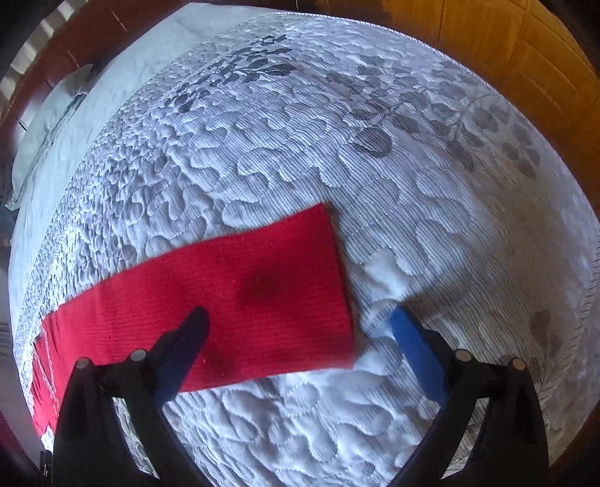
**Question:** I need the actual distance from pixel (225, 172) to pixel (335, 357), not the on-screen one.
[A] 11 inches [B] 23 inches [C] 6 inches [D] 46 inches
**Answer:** [C] 6 inches

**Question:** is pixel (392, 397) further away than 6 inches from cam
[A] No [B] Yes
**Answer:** [A] No

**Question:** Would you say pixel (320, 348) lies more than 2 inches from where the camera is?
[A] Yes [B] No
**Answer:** [A] Yes

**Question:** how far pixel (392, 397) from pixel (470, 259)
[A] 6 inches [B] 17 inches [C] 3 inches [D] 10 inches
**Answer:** [C] 3 inches

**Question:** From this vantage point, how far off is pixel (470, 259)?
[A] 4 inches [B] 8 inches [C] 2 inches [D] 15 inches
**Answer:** [A] 4 inches

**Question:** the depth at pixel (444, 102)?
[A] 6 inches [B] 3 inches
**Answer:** [A] 6 inches

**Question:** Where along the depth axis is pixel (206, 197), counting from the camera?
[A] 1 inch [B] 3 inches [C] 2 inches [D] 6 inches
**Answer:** [D] 6 inches

